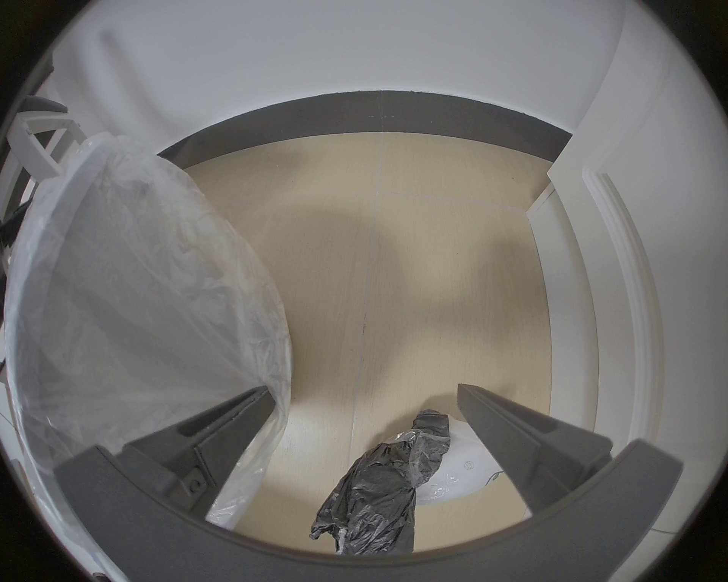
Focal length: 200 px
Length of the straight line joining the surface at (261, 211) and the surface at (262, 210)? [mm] 1
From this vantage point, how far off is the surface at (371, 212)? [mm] 287
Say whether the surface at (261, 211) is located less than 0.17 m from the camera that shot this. no
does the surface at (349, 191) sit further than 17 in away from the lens no
